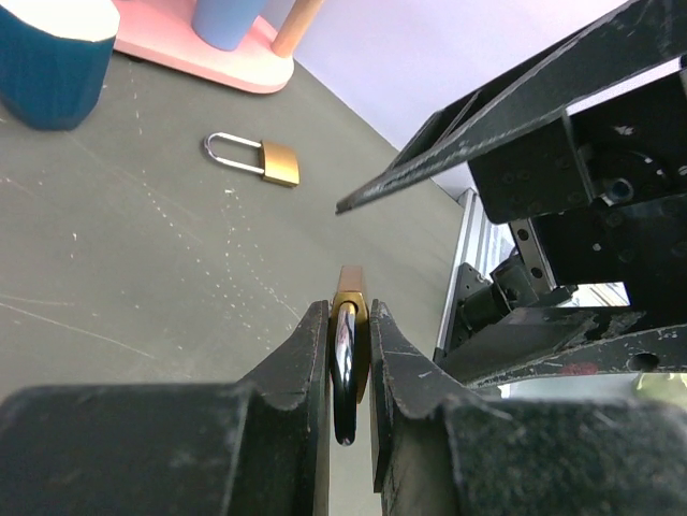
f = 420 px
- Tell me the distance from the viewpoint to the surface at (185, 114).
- 479 mm
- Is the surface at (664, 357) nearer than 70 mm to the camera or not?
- no
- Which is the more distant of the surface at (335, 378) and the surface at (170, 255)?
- the surface at (170, 255)
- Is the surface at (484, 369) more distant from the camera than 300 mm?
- no
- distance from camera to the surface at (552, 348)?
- 155 mm
